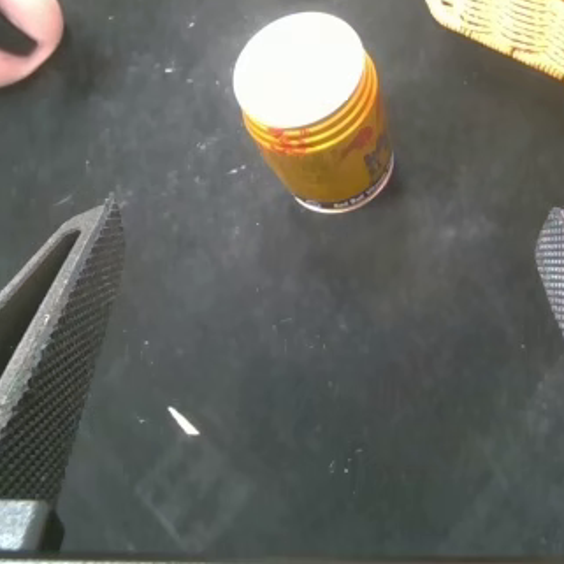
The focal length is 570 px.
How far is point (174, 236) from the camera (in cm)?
34.9
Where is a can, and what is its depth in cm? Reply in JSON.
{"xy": [304, 72], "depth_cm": 25.0}
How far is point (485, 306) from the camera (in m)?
0.28
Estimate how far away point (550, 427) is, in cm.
25.8
